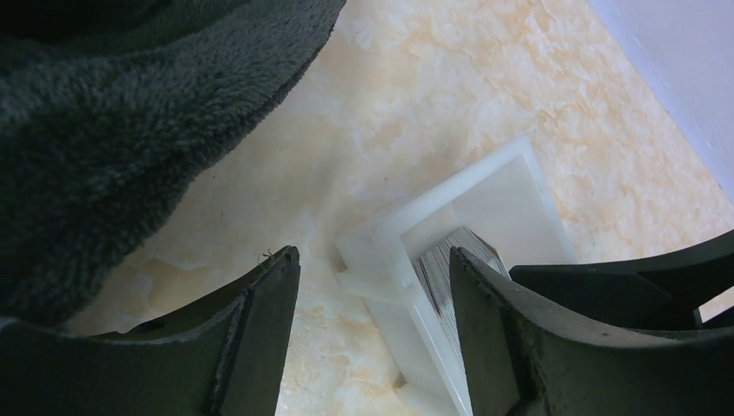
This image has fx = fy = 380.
So how far away from us is the surface at (477, 225) in this picture? I need it in cm. A rough figure will do.
=> It's roughly 28 cm from the lens.
In three-dimensional space, how far apart are the surface at (659, 83) and the surface at (477, 225)? I need it in cm. A rough figure will do.
=> approx 40 cm
Tell me if the surface at (504, 352) is farther away than the surface at (641, 160). True or false?
=> False
What distance separates the surface at (684, 144) from the camera? I need it in cm. A rough figure will do.
=> 50 cm, roughly.
